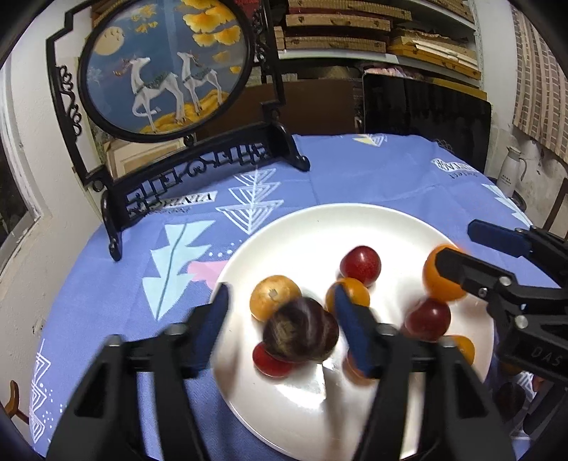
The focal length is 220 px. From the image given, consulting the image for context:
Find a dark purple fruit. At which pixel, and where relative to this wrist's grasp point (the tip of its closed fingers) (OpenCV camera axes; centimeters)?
(301,335), offset (1.1, 2.1, -2.1)

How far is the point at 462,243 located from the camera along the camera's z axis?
0.714 feet

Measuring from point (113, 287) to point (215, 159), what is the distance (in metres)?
0.279

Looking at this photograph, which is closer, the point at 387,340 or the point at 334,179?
the point at 387,340

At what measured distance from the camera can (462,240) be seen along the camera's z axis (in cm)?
22.1

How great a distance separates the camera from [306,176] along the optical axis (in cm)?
38.7

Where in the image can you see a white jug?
[511, 170]

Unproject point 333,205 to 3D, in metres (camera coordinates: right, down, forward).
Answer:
(0.060, -0.032, 0.247)

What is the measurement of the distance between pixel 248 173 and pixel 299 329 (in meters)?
0.367

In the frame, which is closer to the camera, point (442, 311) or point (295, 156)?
point (442, 311)

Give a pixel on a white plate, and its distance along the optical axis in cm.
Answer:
(309, 227), 24.3 cm

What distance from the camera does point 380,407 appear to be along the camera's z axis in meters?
0.041

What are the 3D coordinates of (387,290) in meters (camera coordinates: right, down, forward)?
(0.103, 0.056, 0.188)

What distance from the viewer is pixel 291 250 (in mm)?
231

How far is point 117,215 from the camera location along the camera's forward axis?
304 millimetres

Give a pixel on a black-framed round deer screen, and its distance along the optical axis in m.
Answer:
(167,67), 0.235 m

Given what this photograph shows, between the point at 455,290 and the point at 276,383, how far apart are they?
148 mm

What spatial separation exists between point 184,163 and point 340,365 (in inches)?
14.60

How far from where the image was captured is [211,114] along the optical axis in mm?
321

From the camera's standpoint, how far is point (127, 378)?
50 millimetres

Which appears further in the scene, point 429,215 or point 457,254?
point 429,215
